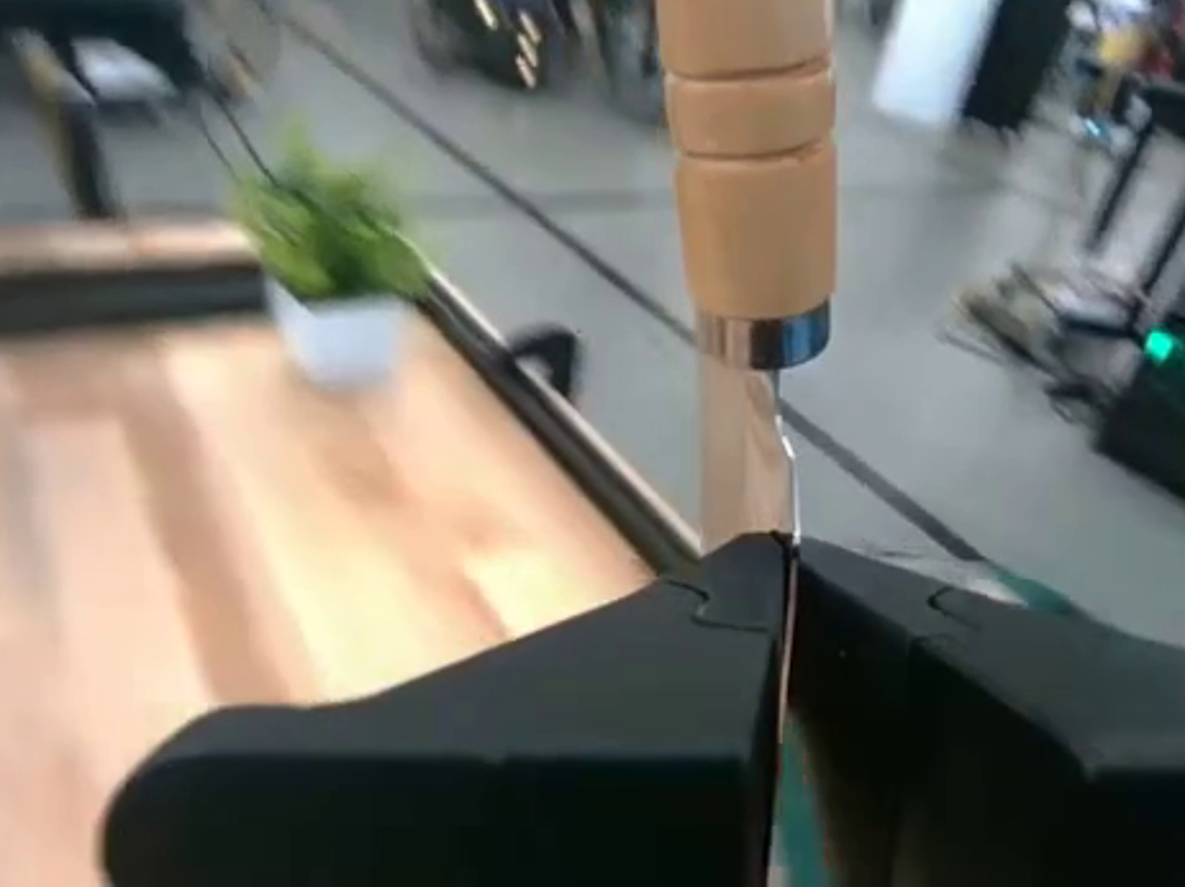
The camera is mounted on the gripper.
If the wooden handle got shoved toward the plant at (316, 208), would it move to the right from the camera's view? no
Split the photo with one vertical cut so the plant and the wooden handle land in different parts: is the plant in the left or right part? left
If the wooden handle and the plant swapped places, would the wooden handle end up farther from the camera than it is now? yes
